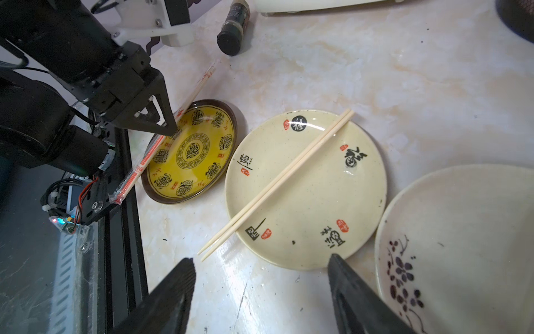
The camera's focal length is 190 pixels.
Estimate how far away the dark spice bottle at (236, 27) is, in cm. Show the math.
Actual size ≈ 3.8 cm
Edge pixels: (223, 23), (244, 30)
Size in pixels = √((244 - 223)² + (30 - 23)²) = 22 px
Distance = focal length × actual size / size in pixels = 190 × 3.8 / 22 = 32.8 cm
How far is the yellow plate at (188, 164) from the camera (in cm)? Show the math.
Actual size ≈ 14.6 cm
Edge pixels: (159, 201), (230, 108)
Size in pixels = √((230 - 159)² + (201 - 108)²) = 117 px
Distance = focal length × actual size / size in pixels = 190 × 14.6 / 117 = 23.7 cm
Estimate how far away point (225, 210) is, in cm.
21.4
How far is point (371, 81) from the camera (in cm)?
22.2
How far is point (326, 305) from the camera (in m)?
0.146
